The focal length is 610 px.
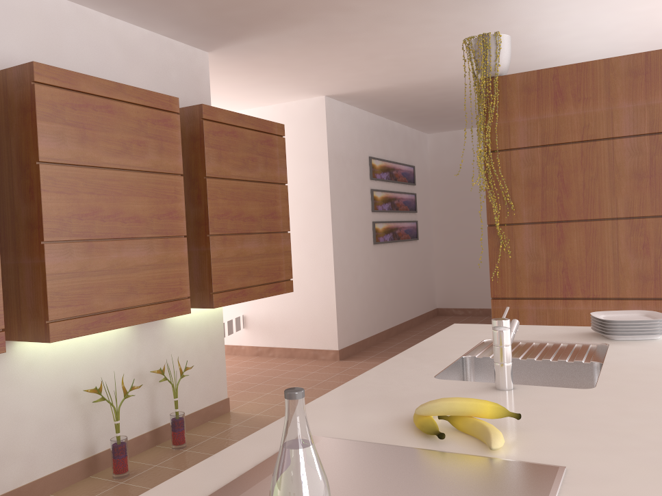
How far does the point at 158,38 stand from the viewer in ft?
12.3

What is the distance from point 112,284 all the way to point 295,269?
3101mm

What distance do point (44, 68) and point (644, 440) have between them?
2.60 metres

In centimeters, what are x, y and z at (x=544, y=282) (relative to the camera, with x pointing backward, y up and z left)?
(-320, -18, -112)

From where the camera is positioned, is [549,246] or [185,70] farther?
[185,70]

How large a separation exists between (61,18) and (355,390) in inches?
104

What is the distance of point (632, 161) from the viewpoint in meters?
2.98

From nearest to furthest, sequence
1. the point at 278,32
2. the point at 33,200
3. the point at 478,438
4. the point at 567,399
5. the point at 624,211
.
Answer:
the point at 478,438
the point at 567,399
the point at 33,200
the point at 624,211
the point at 278,32

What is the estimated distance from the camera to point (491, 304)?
3.33m

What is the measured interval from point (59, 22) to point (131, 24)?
515mm

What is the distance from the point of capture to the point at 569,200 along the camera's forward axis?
3.12m

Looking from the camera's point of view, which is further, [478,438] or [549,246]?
[549,246]

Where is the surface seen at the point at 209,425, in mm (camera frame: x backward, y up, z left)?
(-3952, -1152, 788)

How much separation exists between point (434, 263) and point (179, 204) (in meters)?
5.54

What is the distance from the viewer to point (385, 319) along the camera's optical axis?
6759 millimetres

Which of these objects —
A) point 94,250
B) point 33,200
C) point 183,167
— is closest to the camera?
point 33,200

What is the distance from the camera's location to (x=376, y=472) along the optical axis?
39.7 inches

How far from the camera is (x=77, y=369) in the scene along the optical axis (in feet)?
10.3

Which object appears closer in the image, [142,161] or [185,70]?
[142,161]

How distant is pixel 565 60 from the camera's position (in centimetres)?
490

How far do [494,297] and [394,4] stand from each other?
1.76 meters

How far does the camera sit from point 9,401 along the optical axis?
280 centimetres

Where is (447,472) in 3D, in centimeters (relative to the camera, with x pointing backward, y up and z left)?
(-99, -37, -19)
